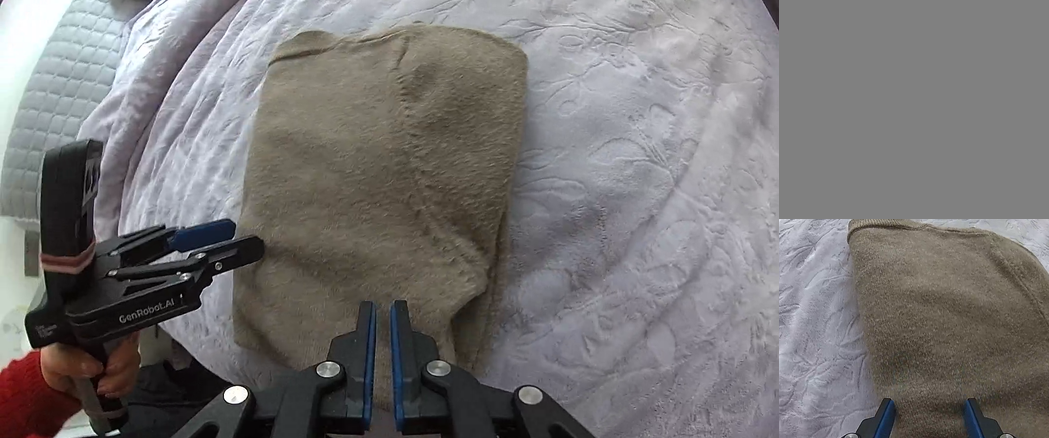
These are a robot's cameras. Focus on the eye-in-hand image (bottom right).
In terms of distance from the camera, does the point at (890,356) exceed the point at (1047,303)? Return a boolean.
False

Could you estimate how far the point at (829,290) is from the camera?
Approximately 0.18m.

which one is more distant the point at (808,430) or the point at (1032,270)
The point at (1032,270).

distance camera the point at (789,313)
Approximately 0.16m.

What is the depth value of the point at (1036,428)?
Approximately 0.12m.

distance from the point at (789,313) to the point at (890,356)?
Approximately 0.13m.

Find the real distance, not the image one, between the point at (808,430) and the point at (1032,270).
Approximately 0.28m.

